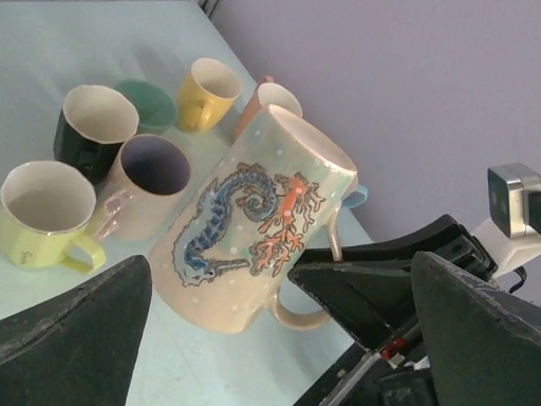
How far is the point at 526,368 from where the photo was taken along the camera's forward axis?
0.254 ft

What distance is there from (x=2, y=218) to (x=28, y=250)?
4.1cm

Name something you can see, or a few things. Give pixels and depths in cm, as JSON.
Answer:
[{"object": "lime cup", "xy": [49, 213], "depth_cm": 47.4}, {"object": "black cup", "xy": [92, 124], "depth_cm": 53.4}]

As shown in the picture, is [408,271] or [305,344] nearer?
[408,271]

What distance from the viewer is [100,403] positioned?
0.11 metres

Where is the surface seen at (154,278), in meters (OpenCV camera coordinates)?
(-0.078, 0.051, 0.308)

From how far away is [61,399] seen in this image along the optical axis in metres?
0.09

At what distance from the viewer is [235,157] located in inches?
11.20

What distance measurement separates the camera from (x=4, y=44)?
64.0 centimetres

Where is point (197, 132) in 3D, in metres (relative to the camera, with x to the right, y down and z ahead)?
(-0.114, -0.109, 0.712)

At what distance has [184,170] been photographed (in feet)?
1.78

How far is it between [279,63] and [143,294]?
82.0cm

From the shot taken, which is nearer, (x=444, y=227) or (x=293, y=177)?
(x=293, y=177)

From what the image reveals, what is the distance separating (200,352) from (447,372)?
478 mm

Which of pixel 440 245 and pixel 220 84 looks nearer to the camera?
pixel 440 245

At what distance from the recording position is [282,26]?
870mm

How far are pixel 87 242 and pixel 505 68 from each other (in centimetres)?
60.3

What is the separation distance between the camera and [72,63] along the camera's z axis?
0.68 m
